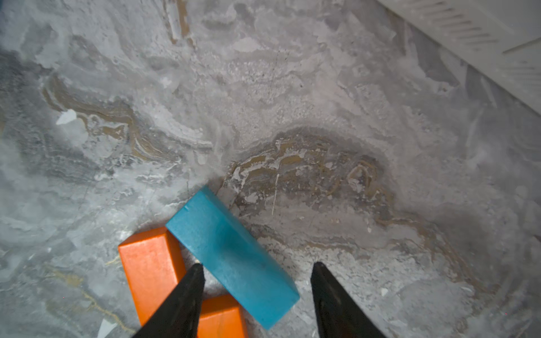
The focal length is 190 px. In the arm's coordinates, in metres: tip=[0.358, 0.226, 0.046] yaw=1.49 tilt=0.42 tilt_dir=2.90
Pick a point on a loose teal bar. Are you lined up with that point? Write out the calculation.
Loose teal bar: pixel (231, 254)
Going straight down, the gripper lands at: (258, 252)
Error right in the image ≈ -0.016 m
Error up in the image ≈ 0.001 m
Image right, in the arm's axes = (cos(yaw), sin(yaw)) = (cos(1.49), sin(1.49)) = (0.081, 0.997)
Image up, in the arm's axes = (-sin(yaw), cos(yaw)) = (-0.997, 0.081)
Move = error right × image right + error up × image up = -0.016 × (0.081, 0.997) + 0.001 × (-0.997, 0.081) = (-0.002, -0.016) m
Goal = tip + move = (0.358, 0.226) + (-0.002, -0.016) = (0.356, 0.210) m
Distance to move = √((-0.002)² + (-0.016)²) = 0.016 m
Lined up (within 0.02 m)? 0.016 < 0.02, so yes
